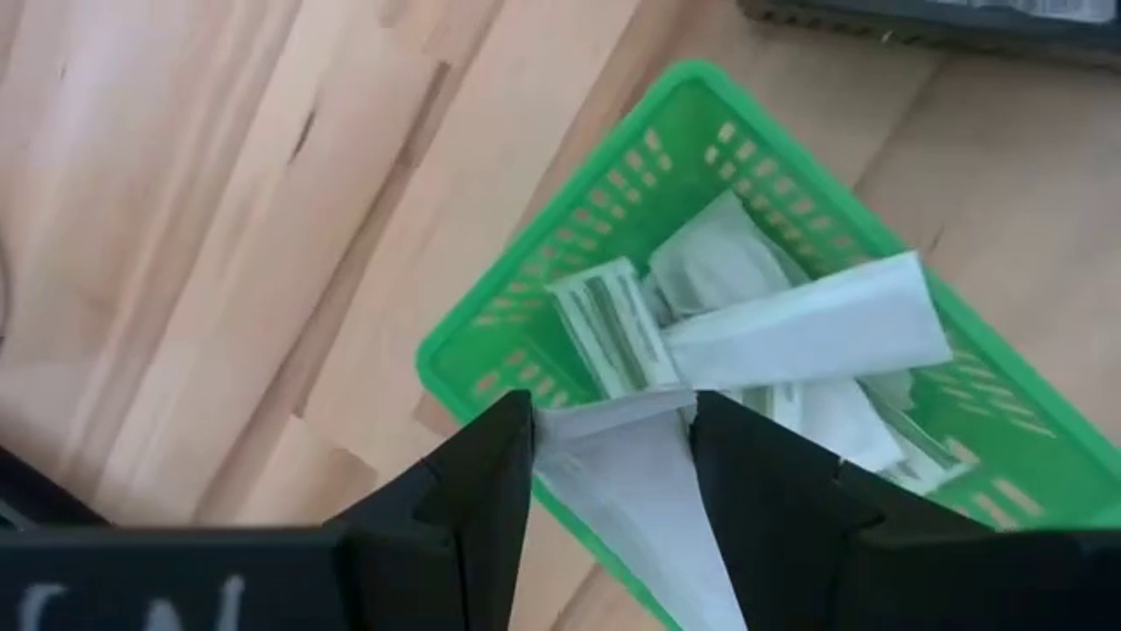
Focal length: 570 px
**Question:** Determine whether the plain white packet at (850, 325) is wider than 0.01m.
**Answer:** yes

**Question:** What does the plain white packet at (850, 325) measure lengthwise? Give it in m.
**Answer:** 0.067m

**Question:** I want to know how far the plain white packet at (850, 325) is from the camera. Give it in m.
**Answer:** 0.143m

